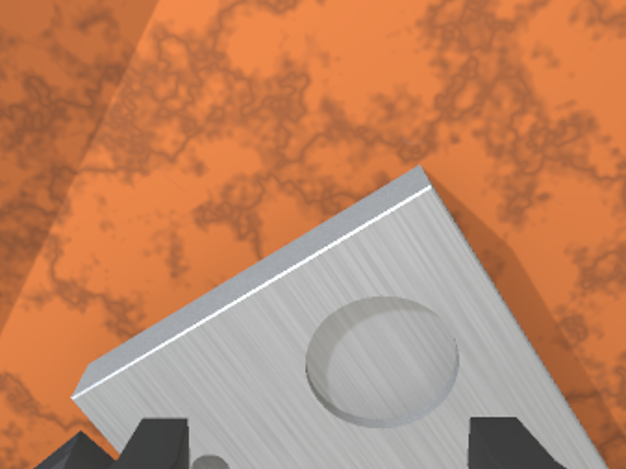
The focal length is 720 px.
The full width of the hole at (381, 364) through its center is 3.7 centimeters.
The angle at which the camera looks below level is 69°.
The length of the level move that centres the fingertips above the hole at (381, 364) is 1.4 centimeters.
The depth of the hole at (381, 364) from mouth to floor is 0.4 centimeters.
